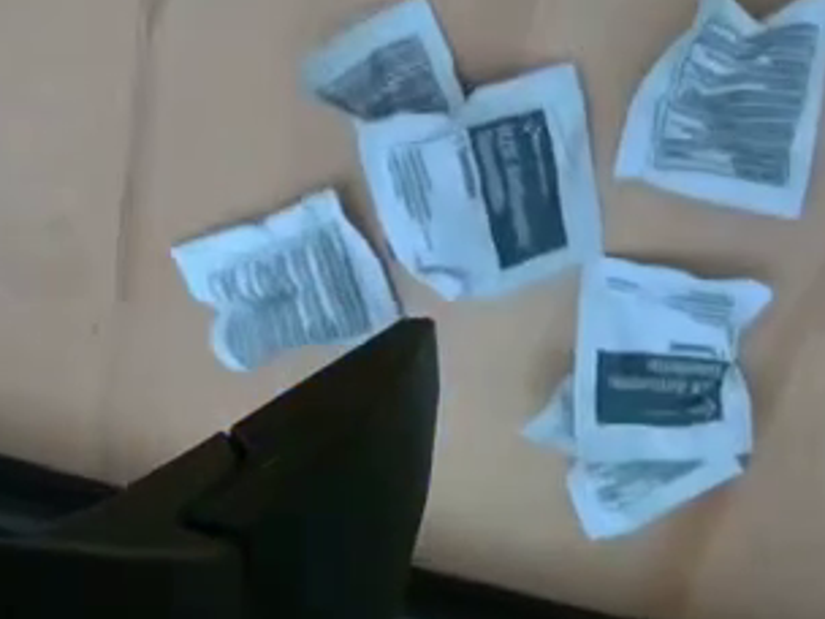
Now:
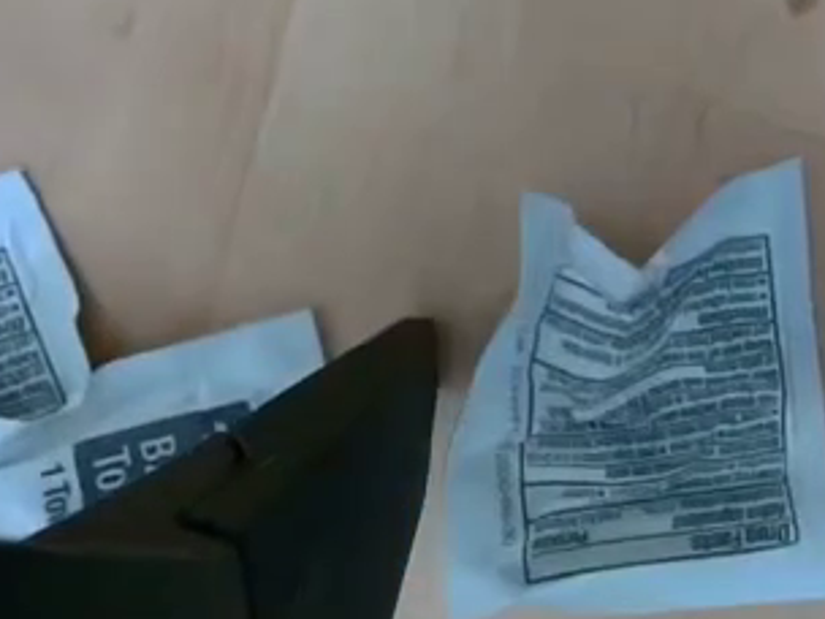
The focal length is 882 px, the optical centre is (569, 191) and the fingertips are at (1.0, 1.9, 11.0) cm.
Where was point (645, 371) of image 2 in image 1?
[738, 79]
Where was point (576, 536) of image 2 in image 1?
[682, 153]
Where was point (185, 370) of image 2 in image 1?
[513, 94]
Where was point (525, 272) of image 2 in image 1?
[699, 15]
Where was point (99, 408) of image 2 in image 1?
[474, 112]
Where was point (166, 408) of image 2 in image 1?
[506, 112]
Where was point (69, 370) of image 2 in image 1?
[451, 93]
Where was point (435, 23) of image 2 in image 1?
out of view
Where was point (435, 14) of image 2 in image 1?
out of view
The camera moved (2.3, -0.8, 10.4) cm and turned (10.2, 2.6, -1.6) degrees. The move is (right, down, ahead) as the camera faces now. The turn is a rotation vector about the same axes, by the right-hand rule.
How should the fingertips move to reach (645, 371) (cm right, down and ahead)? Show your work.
Same point in image 1: (738, 79)
Lens distortion: small
With the camera's turn undone = (738, 79) rotated by (-10.2, -2.6, 1.6) degrees = (697, 241)
Parallax in y = 241 − 371 = -130 px
Pixels from centre = 241 − 191 = 50 px
Depth = (focal length × move down − pixels from centre × move ahead) / parallax = (882 × (-0.8) − 50 × 10.4) / (-130) = (-705.6 − 520) / (-130) = -1225.6 / (-130) = 9.4 cm
Right of the camera = (x − centre x) × depth / focal length = (645 − 569) × 9.4 / 882 = 0.8 cm
Down from the camera = (y − centre y) × depth / focal length = (371 − 191) × 9.4 / 882 = 1.9 cm
Offset = (right, down, depth) − fingertips = (0.8, 1.9, 9.4) − (1.0, 1.9, 11.0) = (-0.2, 0.0, -1.6) cm
If I closed now, would that point be between the fingertips? yes
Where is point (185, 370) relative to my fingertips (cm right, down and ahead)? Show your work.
Same point in image 1: (513, 94)
Lens distortion: small
With the camera's turn undone = (513, 94) rotated by (-10.2, -2.6, 1.6) degrees = (473, 249)
Parallax in x = 473 − 185 = 288 px
Pixels from centre = 473 − 569 = -96 px
Depth = (focal length × move right − pixels from centre × move ahead) / parallax = (882 × 2.3 − (-96) × 10.4) / 288 = (2028.6 − (-998.4)) / 288 = 3027 / 288 = 10.5 cm
Right of the camera = (x − centre x) × depth / focal length = (185 − 569) × 10.5 / 882 = -4.6 cm
Down from the camera = (y − centre y) × depth / focal length = (370 − 191) × 10.5 / 882 = 2.1 cm
Offset = (right, down, depth) − fingertips = (-4.6, 2.1, 10.5) − (1.0, 1.9, 11.0) = (-5.6, 0.2, -0.5) cm
If I closed now, would that point be between the fingertips? no
